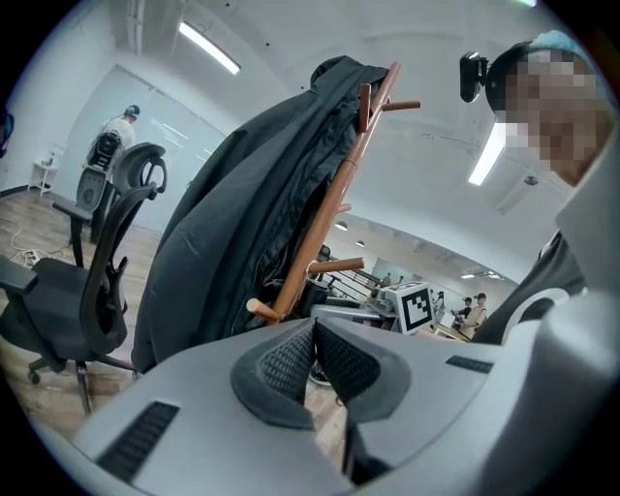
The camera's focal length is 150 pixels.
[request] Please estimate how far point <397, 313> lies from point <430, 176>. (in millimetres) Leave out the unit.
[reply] 3880
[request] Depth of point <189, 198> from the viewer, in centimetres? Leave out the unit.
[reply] 14.0
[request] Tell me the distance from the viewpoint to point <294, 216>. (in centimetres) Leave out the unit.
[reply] 22.5
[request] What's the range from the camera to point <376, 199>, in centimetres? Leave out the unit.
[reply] 319.8
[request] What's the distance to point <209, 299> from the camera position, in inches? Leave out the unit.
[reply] 7.5
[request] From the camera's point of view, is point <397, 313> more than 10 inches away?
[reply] no
